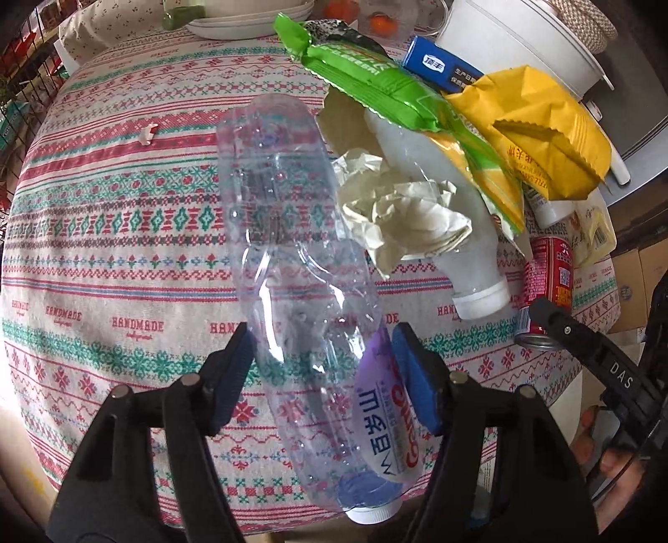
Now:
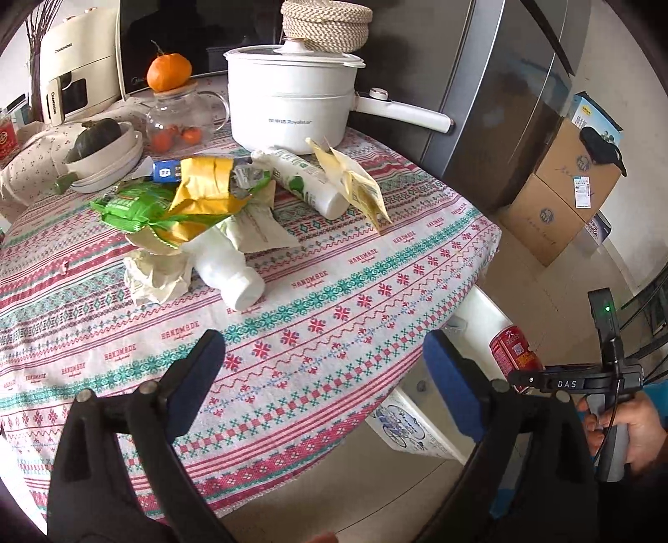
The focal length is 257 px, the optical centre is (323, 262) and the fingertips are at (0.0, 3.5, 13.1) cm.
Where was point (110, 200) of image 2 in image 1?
[321, 41]
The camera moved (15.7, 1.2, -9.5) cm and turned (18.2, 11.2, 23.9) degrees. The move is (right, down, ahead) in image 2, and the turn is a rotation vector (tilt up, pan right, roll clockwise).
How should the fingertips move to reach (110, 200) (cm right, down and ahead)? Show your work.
Same point in image 1: (321, 41)
Lens distortion: too large to triangulate
Depth by eye ≈ 18.2 cm
Right of the camera ≈ -20.9 cm
Down from the camera ≈ -6.1 cm
From the fingertips = (right, down, depth) − fingertips = (-20.9, -6.1, 18.2) − (0.0, 3.5, 13.1) = (-20.9, -9.6, 5.1) cm
Would the fingertips close on that exact spot? no
